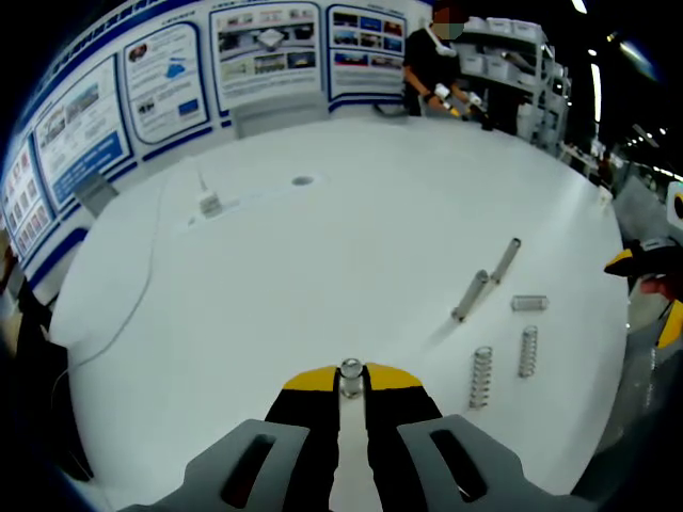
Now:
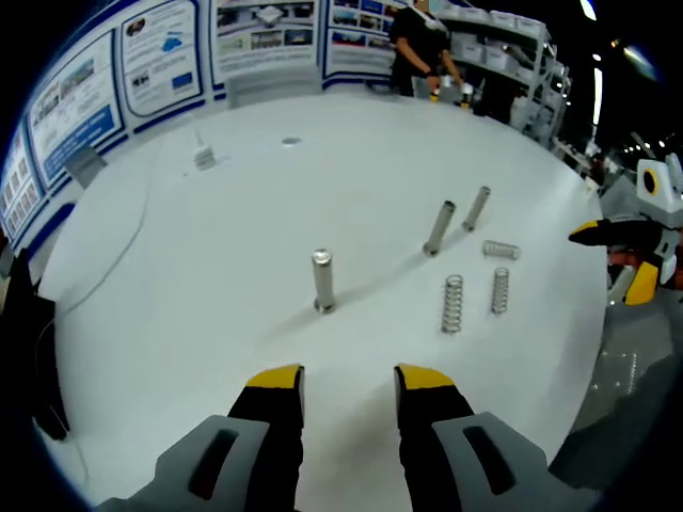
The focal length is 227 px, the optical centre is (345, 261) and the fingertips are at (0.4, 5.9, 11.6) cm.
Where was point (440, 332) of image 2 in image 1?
[468, 407]
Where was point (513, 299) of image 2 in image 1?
[541, 358]
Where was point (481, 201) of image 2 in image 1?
[511, 254]
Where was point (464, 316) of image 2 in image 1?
[492, 384]
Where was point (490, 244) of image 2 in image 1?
[518, 299]
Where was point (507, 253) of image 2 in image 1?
[535, 305]
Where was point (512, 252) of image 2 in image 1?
[540, 302]
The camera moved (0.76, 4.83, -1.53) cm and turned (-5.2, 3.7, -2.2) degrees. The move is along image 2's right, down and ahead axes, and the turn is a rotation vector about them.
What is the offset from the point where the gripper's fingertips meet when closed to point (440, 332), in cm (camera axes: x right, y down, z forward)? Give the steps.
Same point in image 1: (468, 407)
Lens distortion: too large to triangulate
Depth ≈ 16.2 cm
Right of the camera ≈ 7.5 cm
Down from the camera ≈ 5.6 cm
From the fingertips = (right, down, depth) - fingertips = (7.5, 5.6, 16.2) - (0.4, 5.9, 11.6) = (7.1, -0.3, 4.6) cm
Would the fingertips close on that exact spot? no
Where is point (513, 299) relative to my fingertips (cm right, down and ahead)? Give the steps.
Same point in image 1: (541, 358)
Lens distortion: too large to triangulate
Depth ≈ 18.3 cm
Right of the camera ≈ 17.2 cm
Down from the camera ≈ 3.9 cm
From the fingertips = (right, down, depth) - fingertips = (17.2, 3.9, 18.3) - (0.4, 5.9, 11.6) = (16.8, -2.0, 6.7) cm
Would the fingertips close on that exact spot? no
